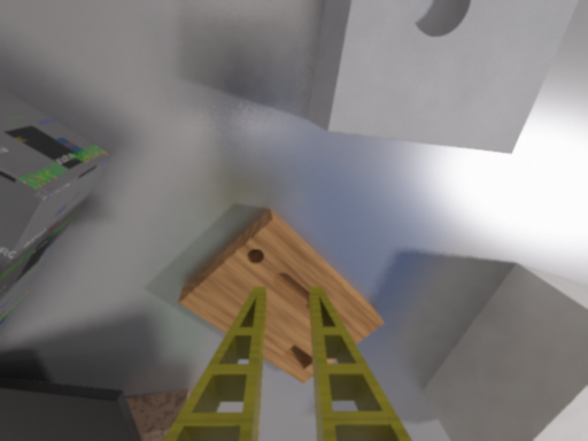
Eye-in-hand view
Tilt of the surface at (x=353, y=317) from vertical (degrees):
90
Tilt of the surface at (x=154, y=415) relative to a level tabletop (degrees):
90
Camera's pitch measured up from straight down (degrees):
26
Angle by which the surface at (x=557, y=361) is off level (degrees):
90
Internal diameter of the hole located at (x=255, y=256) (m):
0.010
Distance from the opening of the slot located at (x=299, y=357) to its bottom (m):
0.012
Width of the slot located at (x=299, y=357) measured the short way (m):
0.012
